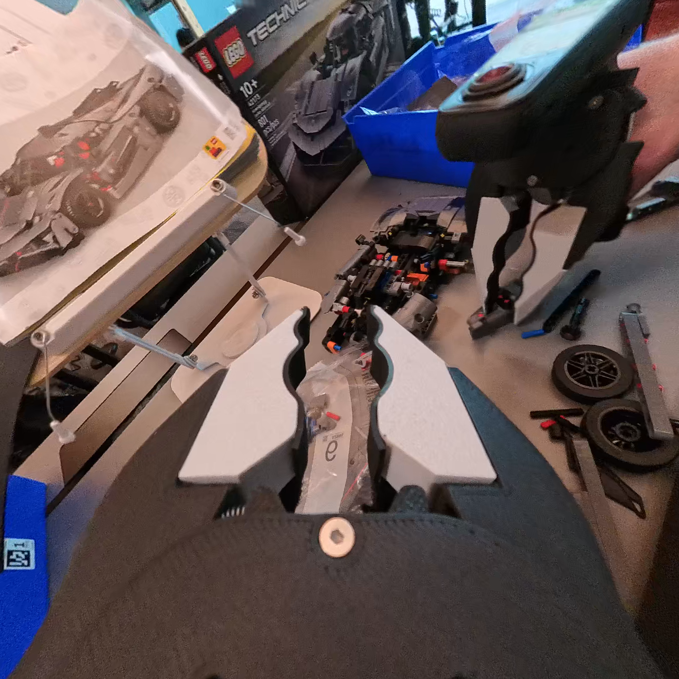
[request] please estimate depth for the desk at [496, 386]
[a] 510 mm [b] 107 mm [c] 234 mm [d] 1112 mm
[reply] [c] 234 mm
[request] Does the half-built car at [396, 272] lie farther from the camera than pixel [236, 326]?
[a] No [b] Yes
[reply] [a] No
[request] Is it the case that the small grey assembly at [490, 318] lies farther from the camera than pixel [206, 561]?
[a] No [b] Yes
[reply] [b] Yes
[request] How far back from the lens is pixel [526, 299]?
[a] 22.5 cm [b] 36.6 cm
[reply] [a] 22.5 cm
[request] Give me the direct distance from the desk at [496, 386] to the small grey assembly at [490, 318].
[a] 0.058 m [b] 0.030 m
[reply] [a] 0.058 m
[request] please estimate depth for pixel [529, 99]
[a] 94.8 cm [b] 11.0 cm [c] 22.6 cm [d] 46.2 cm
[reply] [b] 11.0 cm
